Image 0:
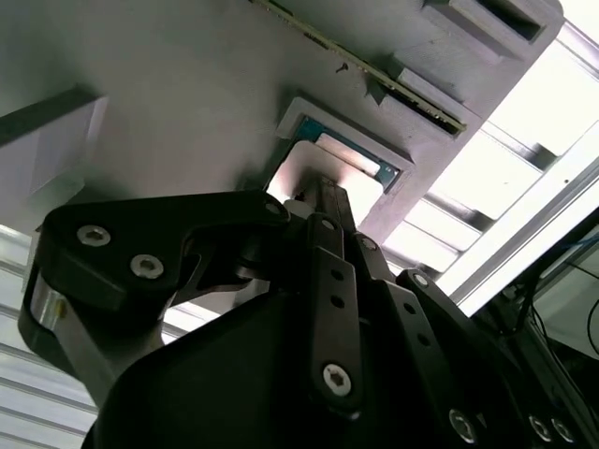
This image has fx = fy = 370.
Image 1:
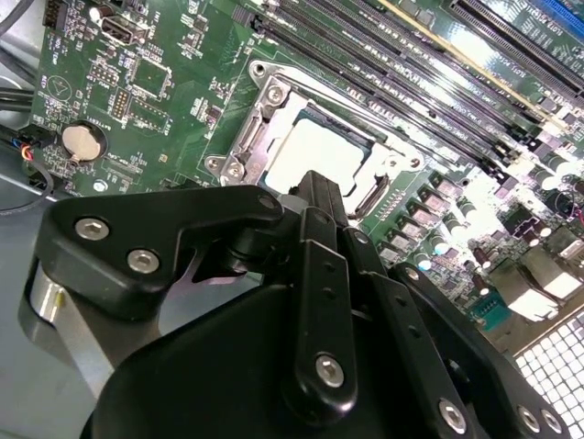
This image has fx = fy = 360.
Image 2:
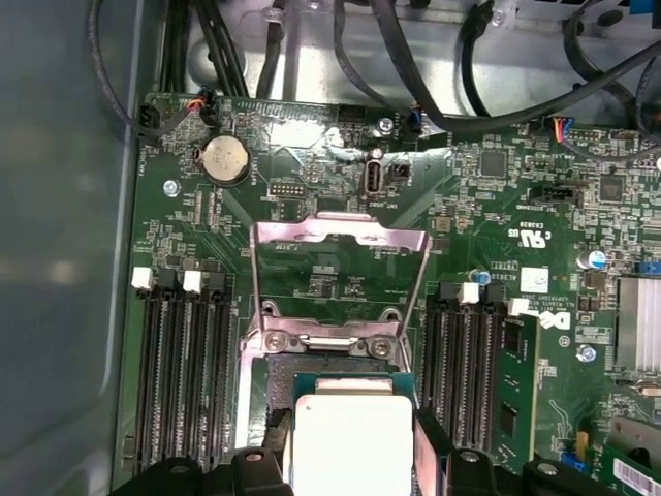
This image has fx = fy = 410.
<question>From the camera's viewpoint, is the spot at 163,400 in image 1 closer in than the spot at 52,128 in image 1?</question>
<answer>Yes.</answer>
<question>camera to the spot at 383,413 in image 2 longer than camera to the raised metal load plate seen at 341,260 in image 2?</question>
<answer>No.</answer>
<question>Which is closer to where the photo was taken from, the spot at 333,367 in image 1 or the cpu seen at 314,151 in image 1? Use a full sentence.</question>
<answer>Of the spot at 333,367 in image 1 and the cpu seen at 314,151 in image 1, the one in front from the camera's view is the spot at 333,367 in image 1.</answer>
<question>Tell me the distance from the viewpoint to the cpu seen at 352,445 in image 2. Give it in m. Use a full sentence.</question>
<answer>The cpu seen at 352,445 in image 2 lies at roughly 0.148 m from the camera.</answer>
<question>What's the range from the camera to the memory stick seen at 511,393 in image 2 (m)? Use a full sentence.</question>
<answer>In camera coordinates, the memory stick seen at 511,393 in image 2 has a depth of 0.170 m.</answer>
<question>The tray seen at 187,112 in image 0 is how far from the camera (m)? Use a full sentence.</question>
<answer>The camera depth at the tray seen at 187,112 in image 0 is 0.156 m.</answer>
